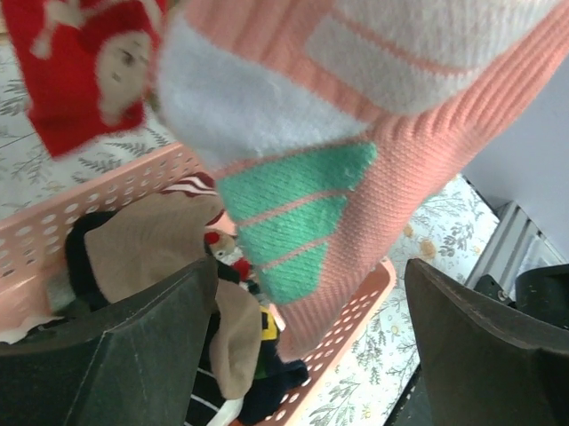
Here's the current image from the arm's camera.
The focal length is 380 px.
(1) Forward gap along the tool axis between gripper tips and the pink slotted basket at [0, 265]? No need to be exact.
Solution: 2 inches
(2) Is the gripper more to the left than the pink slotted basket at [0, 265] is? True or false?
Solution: false
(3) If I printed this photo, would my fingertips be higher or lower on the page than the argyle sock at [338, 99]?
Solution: lower
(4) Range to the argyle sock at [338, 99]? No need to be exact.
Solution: 3 inches
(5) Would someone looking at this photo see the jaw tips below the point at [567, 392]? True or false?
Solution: false
